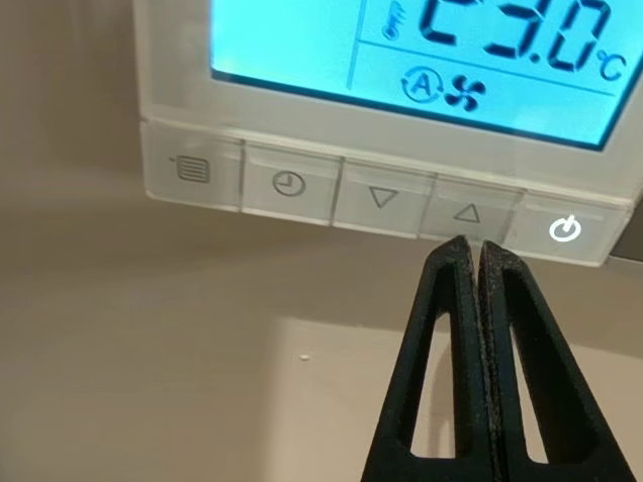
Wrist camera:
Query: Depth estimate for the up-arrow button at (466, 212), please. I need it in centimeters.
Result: Roughly 12cm.
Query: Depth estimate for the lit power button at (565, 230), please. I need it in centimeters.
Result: Roughly 12cm.
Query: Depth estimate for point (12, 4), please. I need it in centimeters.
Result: Roughly 12cm.
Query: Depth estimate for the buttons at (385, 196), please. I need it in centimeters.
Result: Roughly 11cm.
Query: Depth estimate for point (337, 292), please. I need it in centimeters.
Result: Roughly 15cm.
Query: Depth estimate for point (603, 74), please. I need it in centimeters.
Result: Roughly 10cm.
